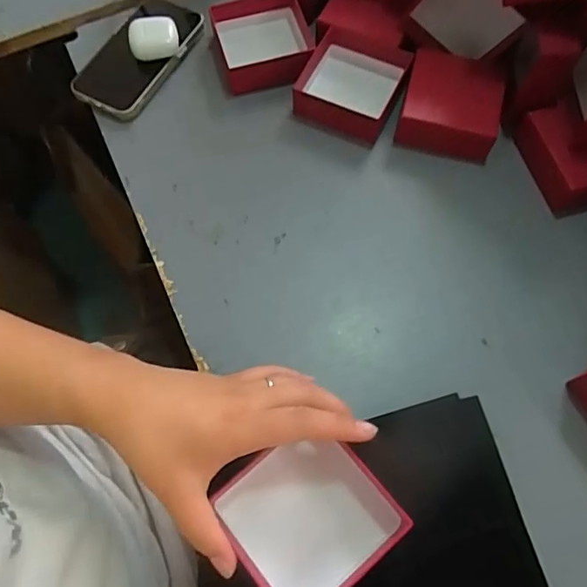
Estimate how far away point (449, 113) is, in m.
0.451
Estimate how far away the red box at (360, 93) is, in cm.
47.8
